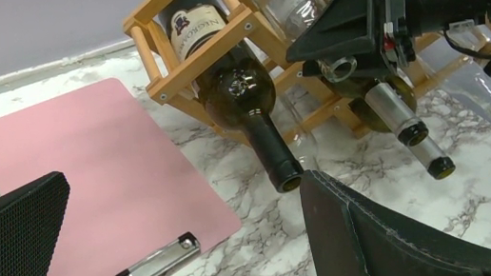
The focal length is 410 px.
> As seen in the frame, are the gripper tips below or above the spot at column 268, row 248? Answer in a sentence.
The gripper tips appear above the spot at column 268, row 248 in the frame.
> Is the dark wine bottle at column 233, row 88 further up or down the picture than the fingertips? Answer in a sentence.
The dark wine bottle at column 233, row 88 is further up in the picture.
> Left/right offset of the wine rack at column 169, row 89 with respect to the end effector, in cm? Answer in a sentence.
I need to move sideways to line up with the wine rack at column 169, row 89, and the move is 2.3 cm left.
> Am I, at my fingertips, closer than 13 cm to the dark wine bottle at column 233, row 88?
no
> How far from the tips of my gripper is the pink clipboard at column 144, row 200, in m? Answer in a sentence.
Measured from the fingertips, the pink clipboard at column 144, row 200 is 0.359 m away.
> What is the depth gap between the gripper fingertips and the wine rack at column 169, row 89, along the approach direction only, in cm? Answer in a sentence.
To be level with the wine rack at column 169, row 89, the gripper must still advance 20.6 cm.
